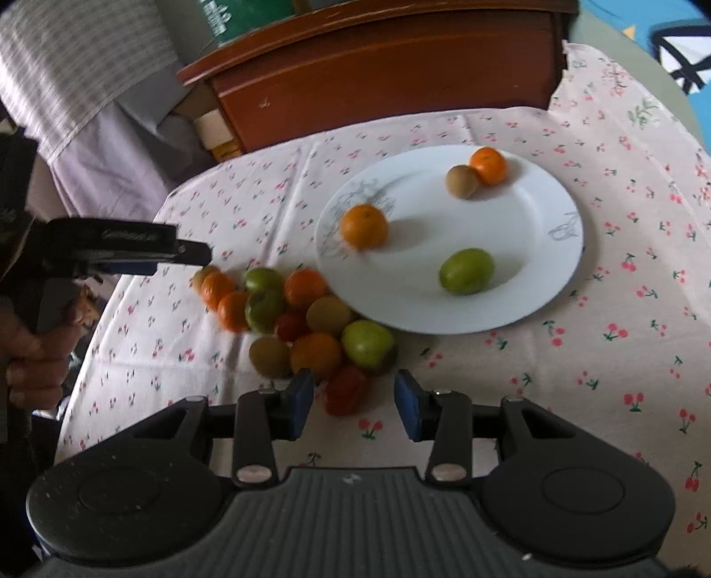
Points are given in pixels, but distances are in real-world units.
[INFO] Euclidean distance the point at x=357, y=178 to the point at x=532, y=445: 27.8 cm.
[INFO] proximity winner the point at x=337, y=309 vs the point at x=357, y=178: The point at x=337, y=309.
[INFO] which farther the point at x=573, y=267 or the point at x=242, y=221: The point at x=242, y=221.
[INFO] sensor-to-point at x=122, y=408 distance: 23.0 cm.
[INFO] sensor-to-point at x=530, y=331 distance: 17.6 cm.
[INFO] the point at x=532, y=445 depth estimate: 6.0 cm.
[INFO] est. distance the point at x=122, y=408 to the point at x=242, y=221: 22.7 cm.
